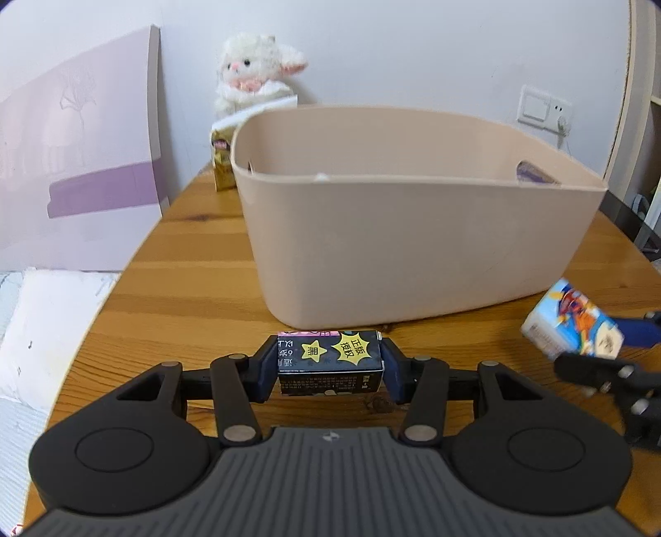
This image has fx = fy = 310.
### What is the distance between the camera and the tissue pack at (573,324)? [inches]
5.5 inches

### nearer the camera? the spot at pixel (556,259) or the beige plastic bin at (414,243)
the beige plastic bin at (414,243)

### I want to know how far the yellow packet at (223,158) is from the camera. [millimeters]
378 millimeters

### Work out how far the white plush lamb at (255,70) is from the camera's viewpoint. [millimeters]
421 millimeters

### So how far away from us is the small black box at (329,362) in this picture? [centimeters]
12.6 centimeters

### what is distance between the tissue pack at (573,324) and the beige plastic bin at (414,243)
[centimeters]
11.2 centimeters

